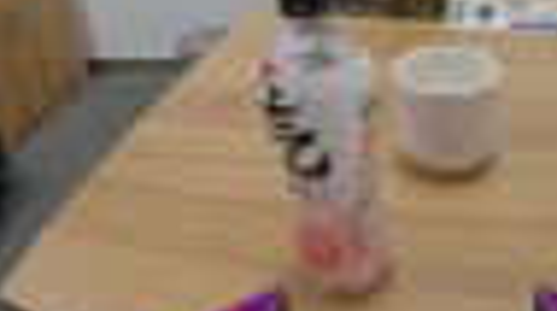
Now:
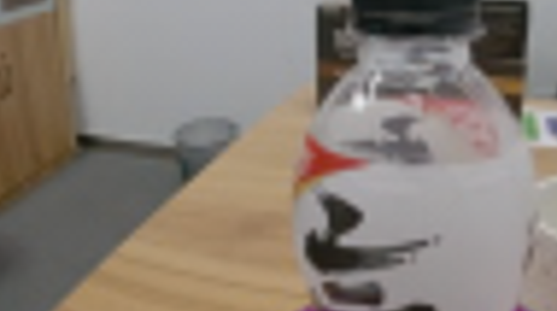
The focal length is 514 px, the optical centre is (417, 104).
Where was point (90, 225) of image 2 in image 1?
[106, 142]
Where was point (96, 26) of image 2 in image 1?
out of view
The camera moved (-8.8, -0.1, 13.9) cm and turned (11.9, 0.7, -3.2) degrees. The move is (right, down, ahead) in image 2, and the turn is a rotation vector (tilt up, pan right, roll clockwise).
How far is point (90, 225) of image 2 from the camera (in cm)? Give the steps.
In image 1: (106, 142)
Lens distortion: too large to triangulate
Estimated depth ≈ 154.2 cm
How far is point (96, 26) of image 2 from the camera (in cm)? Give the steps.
In image 1: out of view, so can't triangulate
Estimated depth ≈ 199.0 cm
